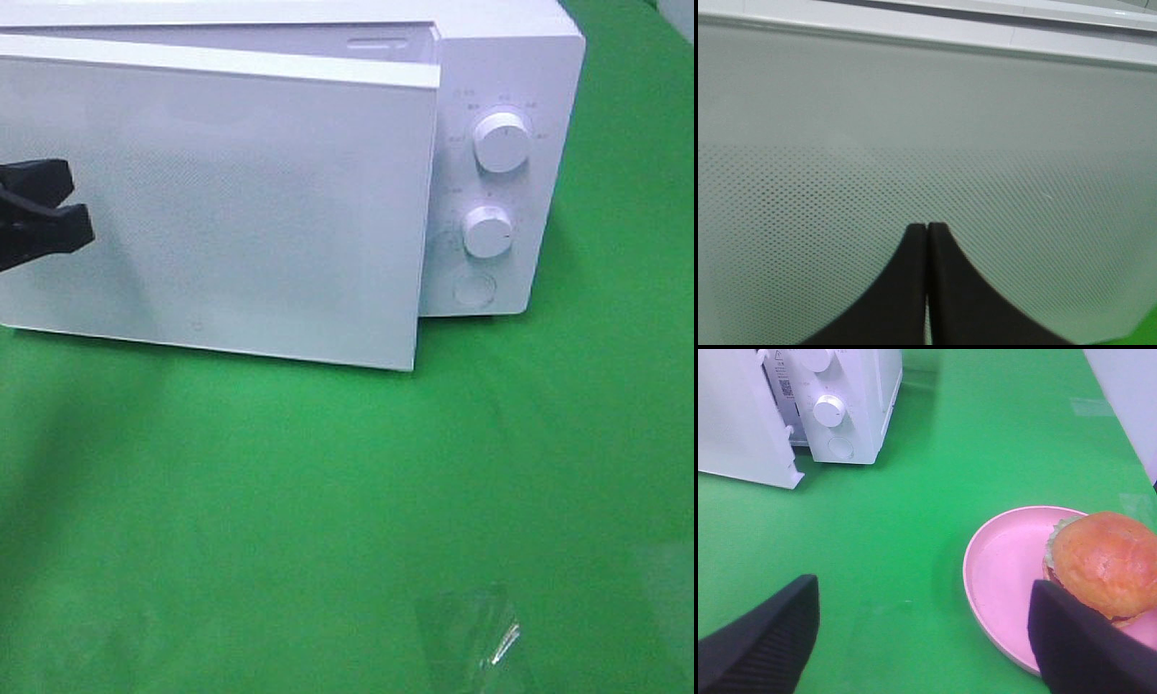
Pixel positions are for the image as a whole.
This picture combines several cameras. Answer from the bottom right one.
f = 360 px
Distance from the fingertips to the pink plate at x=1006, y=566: thirty-one centimetres.
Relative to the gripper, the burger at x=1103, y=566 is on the right.
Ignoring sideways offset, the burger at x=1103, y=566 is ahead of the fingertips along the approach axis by seventeen centimetres.
